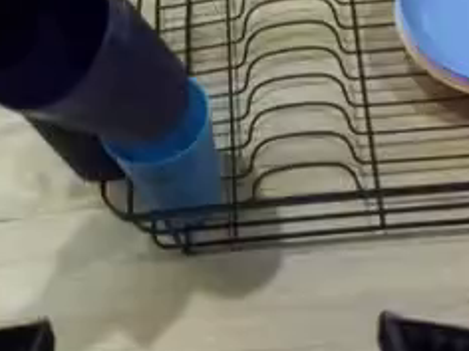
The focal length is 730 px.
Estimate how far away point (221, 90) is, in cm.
62.7
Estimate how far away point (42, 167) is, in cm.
62.8
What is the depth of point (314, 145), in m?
0.590
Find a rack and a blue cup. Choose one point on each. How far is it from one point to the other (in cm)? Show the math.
Rack: at (366, 155), depth ≈ 57.8 cm
Blue cup: at (171, 163), depth ≈ 46.0 cm
Gap across the image ≈ 15.1 cm
Depth gap = 57.8 - 46.0 = 11.8 cm
Straight-line distance = √(gap across the image² + depth gap²) = √(15.1² + 11.8²) = 19.2 cm
